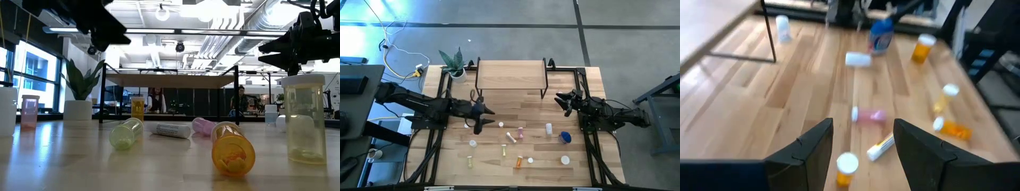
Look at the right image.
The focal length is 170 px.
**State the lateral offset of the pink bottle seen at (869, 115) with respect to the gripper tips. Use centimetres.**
right by 2.5 cm

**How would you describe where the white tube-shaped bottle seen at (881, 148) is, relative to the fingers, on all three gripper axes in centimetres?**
right by 3.8 cm, then down by 11.8 cm, then forward by 13.8 cm

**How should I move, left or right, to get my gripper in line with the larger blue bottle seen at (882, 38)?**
right

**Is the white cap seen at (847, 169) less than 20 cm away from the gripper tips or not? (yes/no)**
yes

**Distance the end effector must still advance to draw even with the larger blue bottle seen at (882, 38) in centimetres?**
38.5 cm

